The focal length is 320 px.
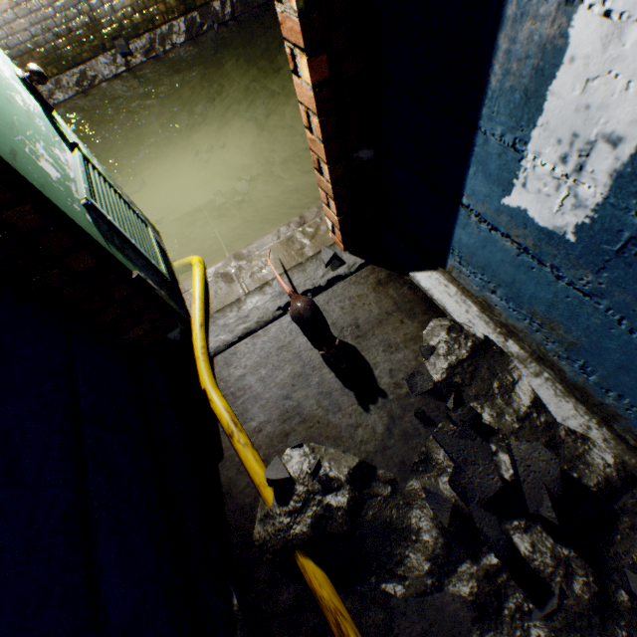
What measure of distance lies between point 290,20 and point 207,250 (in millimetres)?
1853

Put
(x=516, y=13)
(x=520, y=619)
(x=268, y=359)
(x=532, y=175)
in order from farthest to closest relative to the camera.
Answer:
1. (x=268, y=359)
2. (x=520, y=619)
3. (x=532, y=175)
4. (x=516, y=13)

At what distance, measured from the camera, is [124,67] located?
4.43 metres

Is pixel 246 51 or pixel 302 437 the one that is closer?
pixel 302 437

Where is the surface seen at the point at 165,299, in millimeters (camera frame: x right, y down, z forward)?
(-851, -108, 1773)

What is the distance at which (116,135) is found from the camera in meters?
4.16

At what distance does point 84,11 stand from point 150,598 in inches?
238

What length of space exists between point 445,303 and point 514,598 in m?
1.22

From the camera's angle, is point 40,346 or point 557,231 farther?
point 40,346

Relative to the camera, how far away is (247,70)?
14.5ft

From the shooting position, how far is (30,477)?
35.4 inches

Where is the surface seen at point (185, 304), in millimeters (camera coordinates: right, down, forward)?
(-878, -95, 2104)

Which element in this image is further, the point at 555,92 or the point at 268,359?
the point at 268,359

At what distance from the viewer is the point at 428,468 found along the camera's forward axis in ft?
4.56

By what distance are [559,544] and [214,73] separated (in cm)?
587

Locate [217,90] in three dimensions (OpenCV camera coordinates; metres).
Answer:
(-1.37, -3.10, 4.32)

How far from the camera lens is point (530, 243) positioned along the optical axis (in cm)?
110

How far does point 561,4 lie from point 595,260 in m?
0.63

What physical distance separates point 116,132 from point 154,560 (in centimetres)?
502

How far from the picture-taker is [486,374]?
1455mm

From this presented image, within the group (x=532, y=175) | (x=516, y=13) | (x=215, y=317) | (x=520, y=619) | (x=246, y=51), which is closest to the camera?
(x=516, y=13)

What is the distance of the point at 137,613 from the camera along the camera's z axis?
3.17ft

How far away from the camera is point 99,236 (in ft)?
4.57
